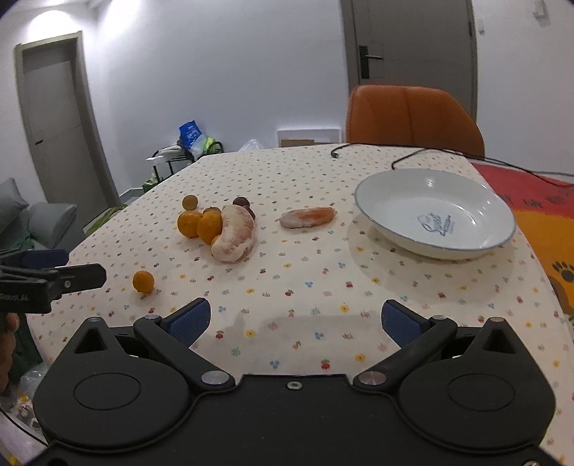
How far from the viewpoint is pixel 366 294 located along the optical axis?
23.3 centimetres

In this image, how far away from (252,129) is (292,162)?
1.509m

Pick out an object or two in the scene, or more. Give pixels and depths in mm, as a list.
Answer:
- smaller pinkish peeled segment [307, 217]: 328 mm
- long peeled pomelo segment [235, 236]: 291 mm

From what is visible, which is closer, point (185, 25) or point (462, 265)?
point (462, 265)

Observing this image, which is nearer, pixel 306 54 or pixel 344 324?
pixel 344 324

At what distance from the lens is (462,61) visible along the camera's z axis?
120.0 centimetres

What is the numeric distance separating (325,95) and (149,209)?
1555 millimetres

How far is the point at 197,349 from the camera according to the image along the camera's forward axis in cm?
19.7

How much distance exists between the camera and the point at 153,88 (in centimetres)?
183.3

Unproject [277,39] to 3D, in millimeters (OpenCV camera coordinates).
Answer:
(-117, -1340, 1450)

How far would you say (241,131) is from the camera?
1.910 metres

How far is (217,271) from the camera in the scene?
0.283 m

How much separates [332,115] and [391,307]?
180.4 cm

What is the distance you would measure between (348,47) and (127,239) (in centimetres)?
170.2

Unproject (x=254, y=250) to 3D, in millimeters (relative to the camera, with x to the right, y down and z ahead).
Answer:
(-47, 15, 308)

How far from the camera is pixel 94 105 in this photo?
6.297ft

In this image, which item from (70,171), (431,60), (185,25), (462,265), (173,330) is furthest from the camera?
(70,171)

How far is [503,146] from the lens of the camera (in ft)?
3.487
